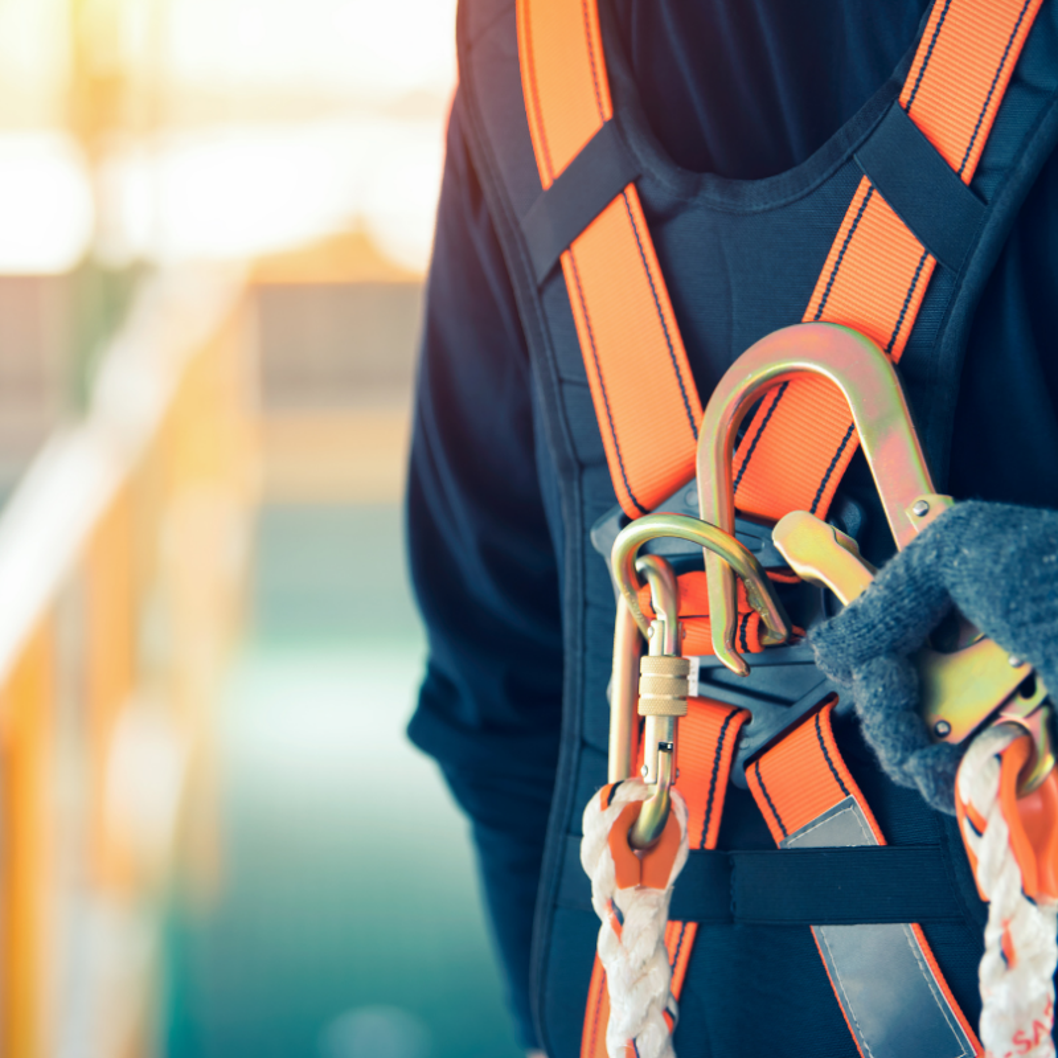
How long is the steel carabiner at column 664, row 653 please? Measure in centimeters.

10.8 centimeters

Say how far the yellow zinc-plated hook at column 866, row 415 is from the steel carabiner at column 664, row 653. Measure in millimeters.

100 millimeters

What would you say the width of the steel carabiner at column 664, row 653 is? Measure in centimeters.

5.5 centimeters

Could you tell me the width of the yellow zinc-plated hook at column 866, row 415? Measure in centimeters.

10.8 centimeters

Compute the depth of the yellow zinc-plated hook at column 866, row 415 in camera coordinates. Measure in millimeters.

556 millimeters

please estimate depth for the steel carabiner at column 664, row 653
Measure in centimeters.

57.8 centimeters

